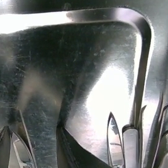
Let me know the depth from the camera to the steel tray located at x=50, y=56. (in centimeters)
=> 11.8cm, roughly.
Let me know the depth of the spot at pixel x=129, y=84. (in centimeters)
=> 12.8cm, roughly.
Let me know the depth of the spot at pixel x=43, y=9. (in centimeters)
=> 10.4cm, roughly.
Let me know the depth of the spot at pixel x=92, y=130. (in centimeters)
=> 14.9cm, roughly.
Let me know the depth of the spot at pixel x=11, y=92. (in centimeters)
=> 13.2cm, roughly.
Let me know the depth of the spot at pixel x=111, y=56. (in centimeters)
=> 11.8cm, roughly.
